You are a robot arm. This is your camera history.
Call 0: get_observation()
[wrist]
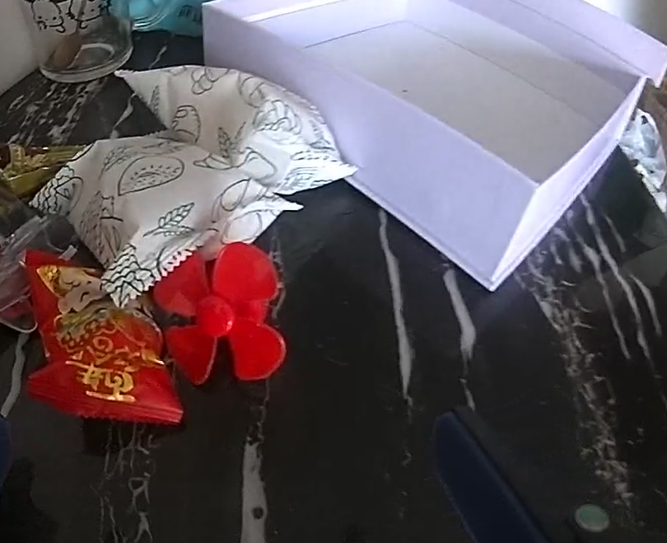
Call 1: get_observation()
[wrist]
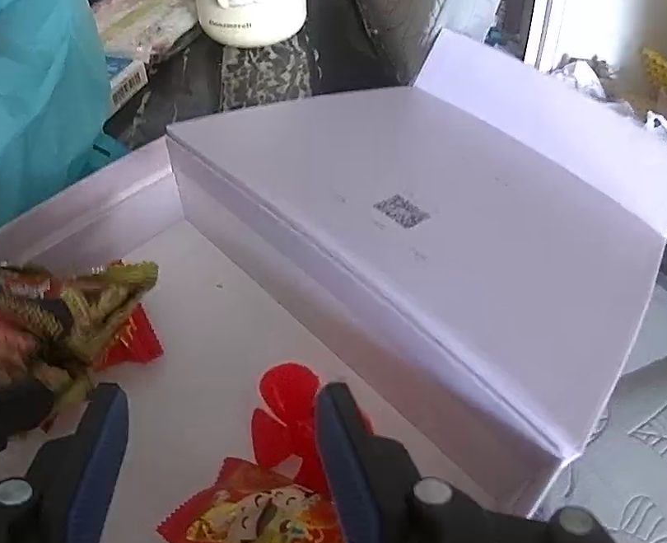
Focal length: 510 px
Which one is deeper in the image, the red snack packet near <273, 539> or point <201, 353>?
point <201, 353>
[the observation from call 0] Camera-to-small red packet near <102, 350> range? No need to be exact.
15 cm
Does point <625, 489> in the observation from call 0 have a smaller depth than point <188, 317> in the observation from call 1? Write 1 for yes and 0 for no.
1
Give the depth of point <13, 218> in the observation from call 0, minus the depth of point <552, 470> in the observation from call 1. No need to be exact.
4 cm
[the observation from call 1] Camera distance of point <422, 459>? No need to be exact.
19 cm
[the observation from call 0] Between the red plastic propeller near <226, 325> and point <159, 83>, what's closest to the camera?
the red plastic propeller near <226, 325>
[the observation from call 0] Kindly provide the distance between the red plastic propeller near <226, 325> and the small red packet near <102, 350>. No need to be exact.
4 cm
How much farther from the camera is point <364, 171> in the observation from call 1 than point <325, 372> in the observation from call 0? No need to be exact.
4 cm
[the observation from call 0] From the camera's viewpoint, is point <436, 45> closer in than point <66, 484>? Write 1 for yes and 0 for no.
0
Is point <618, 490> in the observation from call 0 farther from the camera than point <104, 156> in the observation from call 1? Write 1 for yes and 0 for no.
0
